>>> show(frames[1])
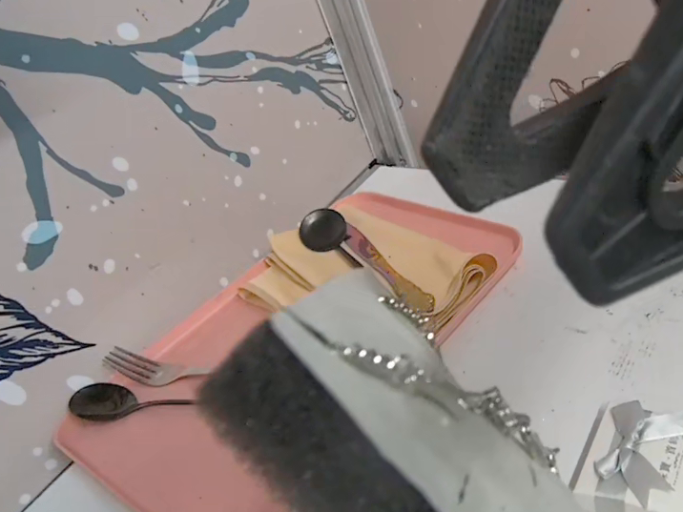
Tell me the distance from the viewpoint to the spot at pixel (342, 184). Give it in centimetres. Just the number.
90.2
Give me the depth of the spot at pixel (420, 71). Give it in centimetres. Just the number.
84.3
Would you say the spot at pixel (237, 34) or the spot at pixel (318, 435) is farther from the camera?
spot at pixel (237, 34)
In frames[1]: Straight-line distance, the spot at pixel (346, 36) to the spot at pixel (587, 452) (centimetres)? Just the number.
60.4
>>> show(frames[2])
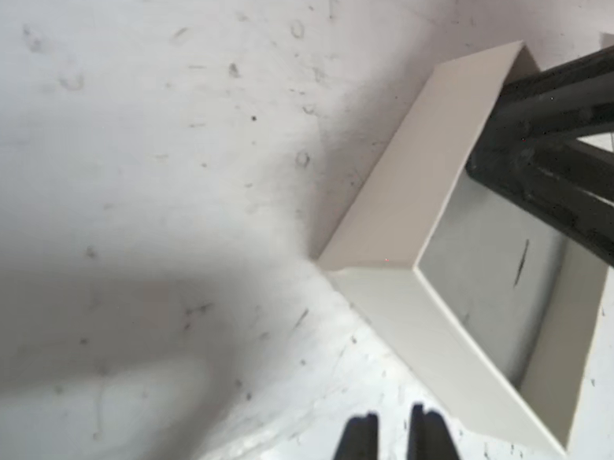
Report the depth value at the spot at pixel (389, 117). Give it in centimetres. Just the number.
13.8
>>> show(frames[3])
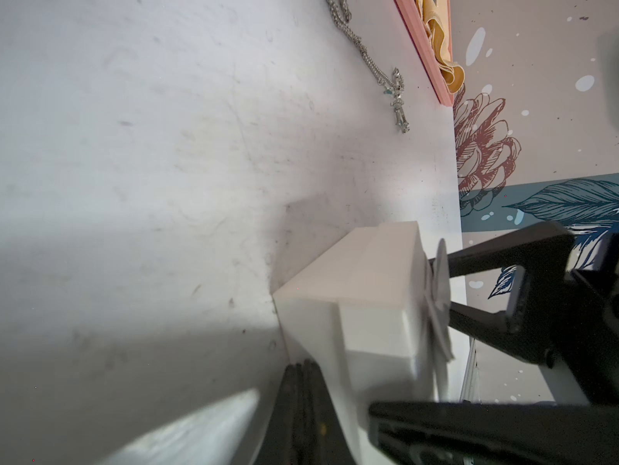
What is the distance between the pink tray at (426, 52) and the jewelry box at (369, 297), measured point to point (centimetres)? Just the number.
32.0
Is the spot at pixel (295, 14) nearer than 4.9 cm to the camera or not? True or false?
False
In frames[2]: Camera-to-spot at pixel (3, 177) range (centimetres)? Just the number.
9.0
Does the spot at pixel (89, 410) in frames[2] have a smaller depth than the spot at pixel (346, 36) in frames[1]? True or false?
True
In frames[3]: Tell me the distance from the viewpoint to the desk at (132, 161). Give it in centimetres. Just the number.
5.8
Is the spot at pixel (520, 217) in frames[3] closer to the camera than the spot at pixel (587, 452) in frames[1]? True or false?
False
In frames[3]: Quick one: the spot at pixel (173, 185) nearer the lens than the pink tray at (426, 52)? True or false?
True
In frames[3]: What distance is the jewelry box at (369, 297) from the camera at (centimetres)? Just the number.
7.8
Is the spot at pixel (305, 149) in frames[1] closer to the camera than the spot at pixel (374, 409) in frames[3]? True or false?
False
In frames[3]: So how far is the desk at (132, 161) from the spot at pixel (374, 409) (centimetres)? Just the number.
9.2
